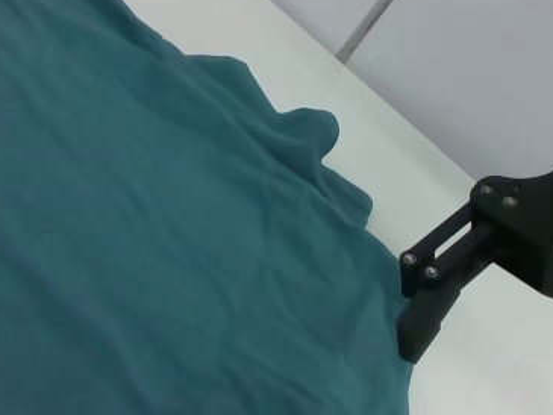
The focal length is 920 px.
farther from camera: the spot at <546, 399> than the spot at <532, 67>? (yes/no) no
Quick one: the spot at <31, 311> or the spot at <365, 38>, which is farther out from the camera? the spot at <365, 38>
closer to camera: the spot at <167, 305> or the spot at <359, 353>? the spot at <167, 305>
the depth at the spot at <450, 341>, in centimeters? 54.3 cm
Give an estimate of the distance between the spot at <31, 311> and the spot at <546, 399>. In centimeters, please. 34.4 cm
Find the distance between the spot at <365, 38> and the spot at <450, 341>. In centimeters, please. 37.4 cm
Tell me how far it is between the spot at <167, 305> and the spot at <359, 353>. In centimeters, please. 11.5 cm
